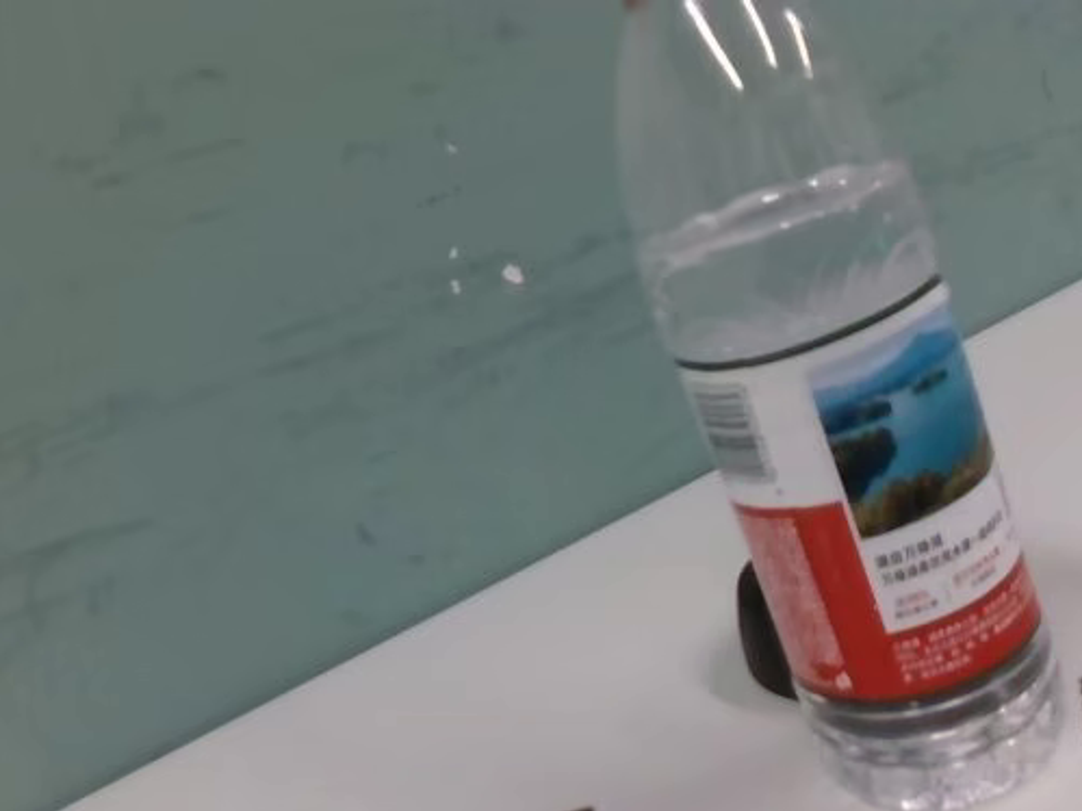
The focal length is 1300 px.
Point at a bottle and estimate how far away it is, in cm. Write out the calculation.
Pixel: (799, 293)
Opposite edges: (703, 433), (961, 350)
Apparent size = sqrt((961 - 703)^2 + (433 - 350)^2) = 271 px
Real size: about 5.9 cm
Distance from the camera = focal length * real size / apparent size = 1300 * 5.9 / 271 = 28.3 cm
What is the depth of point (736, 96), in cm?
27.3
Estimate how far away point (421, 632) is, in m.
0.563
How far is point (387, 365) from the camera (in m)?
0.551
